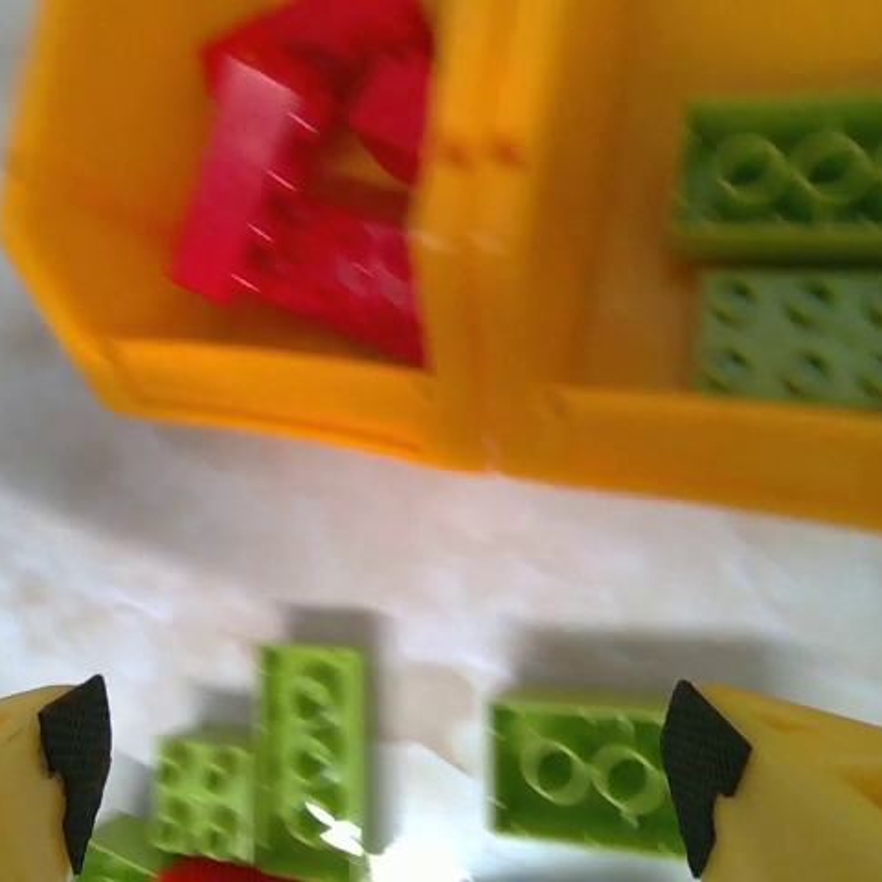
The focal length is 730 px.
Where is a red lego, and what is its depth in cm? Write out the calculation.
Position in the image: (388, 114)
Opposite edges: (384, 165), (394, 56)
Span in pixels = √((394 − 384)² + (165 − 56)²) = 109 px
Actual span ≈ 2.8 cm
Distance = focal length × actual span / span in pixels = 730 × 2.8 / 109 = 18.8 cm
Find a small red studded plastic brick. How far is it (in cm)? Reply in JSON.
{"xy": [339, 35], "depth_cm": 19.4}
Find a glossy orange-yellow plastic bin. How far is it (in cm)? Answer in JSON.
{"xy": [559, 311], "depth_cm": 16.2}
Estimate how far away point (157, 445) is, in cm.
24.7
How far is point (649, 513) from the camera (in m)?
0.18
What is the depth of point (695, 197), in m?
0.17
